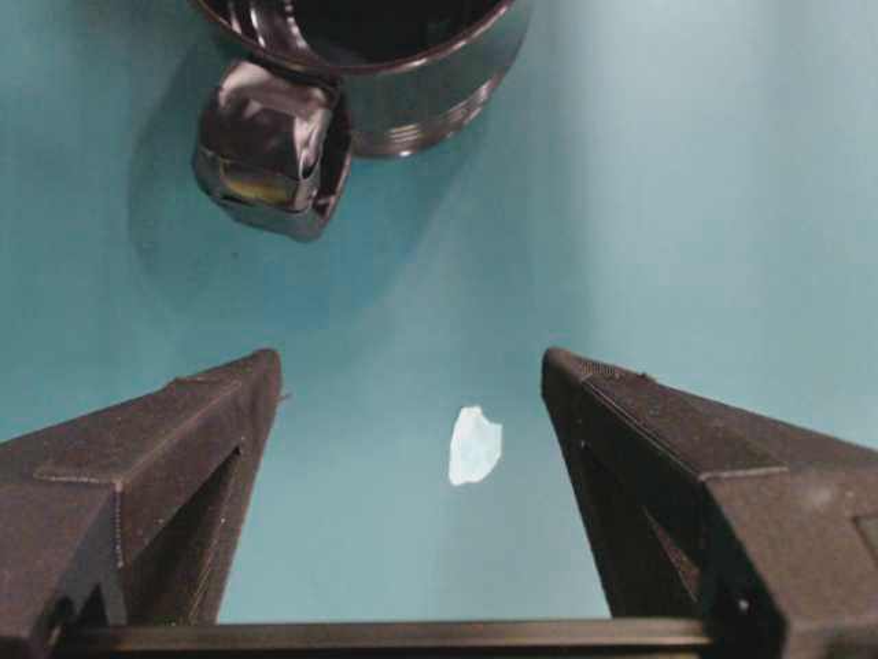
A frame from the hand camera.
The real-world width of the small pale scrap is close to 1.2 cm.
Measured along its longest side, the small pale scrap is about 1.8 cm.
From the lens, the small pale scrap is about 20.3 cm away.
